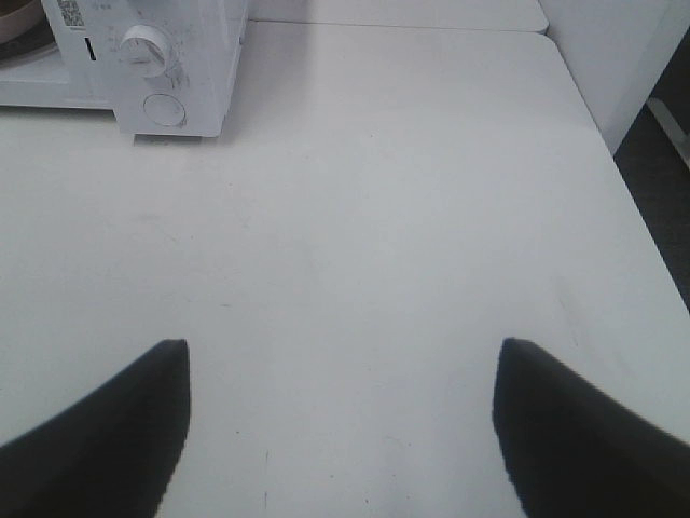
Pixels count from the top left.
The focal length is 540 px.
I need to know if the surface at x=608, y=300 is closer than 27 cm to the camera.
no

which of the surface at x=293, y=478 and the surface at x=344, y=316 does the camera see from farther away
Tell me briefly.
The surface at x=344, y=316 lies farther out.

From where this photo was taken, how far away is the surface at x=642, y=227? A rough figure will do. Tell me briefly.
Approximately 49 cm.

Tell me the distance from the viewpoint to the surface at x=383, y=494. A rough figure will do. Tell me briefly.
It's about 33 cm away.

